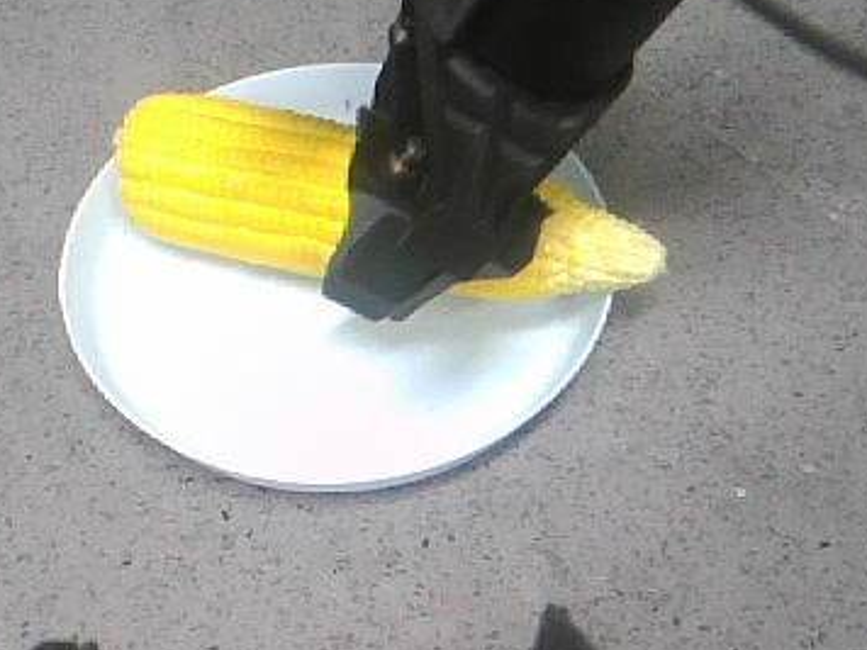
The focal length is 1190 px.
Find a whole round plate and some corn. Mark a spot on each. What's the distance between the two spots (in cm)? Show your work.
Whole round plate: at (249, 373), depth ≈ 38.9 cm
Corn: at (232, 178), depth ≈ 38.1 cm
Gap in the image plane ≈ 6.2 cm
Depth gap = 38.9 - 38.1 = 0.8 cm
Total distance = √(gap in the image plane² + depth gap²) = √(6.2² + 0.8²) = 6.3 cm
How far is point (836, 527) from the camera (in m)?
0.350
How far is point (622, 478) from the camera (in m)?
0.363
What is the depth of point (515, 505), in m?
0.360
